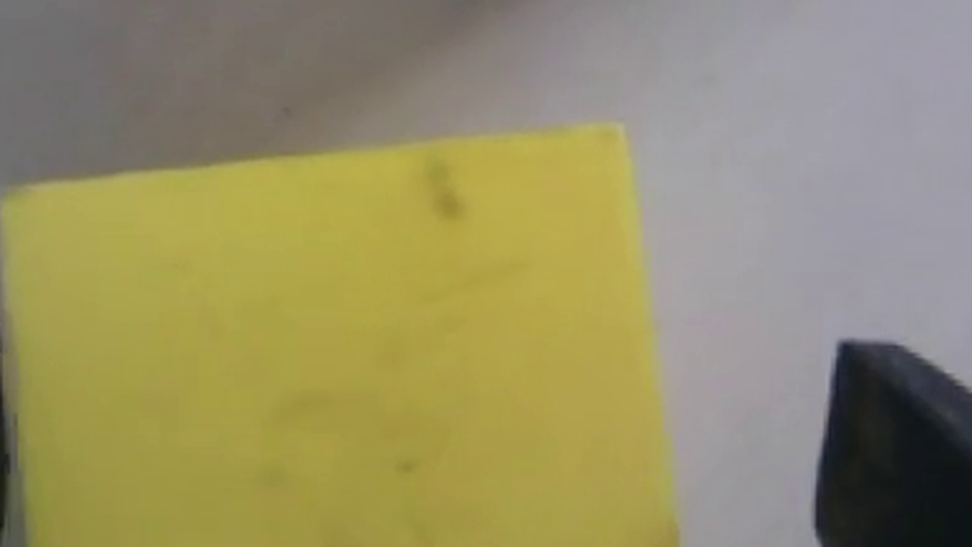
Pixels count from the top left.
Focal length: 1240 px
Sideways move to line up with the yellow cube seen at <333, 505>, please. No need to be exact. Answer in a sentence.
The left-right offset of the yellow cube seen at <333, 505> with respect to the end effector is 1 cm left.

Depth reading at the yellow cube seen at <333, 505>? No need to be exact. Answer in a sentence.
The yellow cube seen at <333, 505> has a depth from the camera of 12 cm.

